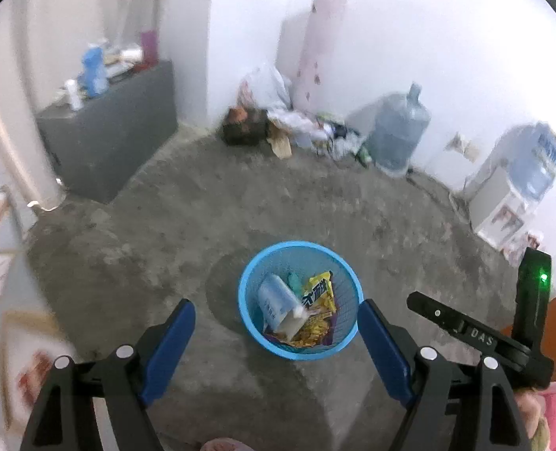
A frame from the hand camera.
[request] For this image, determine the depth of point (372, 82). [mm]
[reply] 999 millimetres from the camera.
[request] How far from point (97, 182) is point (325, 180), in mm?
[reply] Around 873 millimetres, point to point.
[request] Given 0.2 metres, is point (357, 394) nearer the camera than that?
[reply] No.
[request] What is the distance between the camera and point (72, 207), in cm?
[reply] 70.4 centimetres or so.
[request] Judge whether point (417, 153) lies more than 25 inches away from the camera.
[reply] Yes.
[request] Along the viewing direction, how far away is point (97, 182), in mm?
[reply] Looks like 661 millimetres.
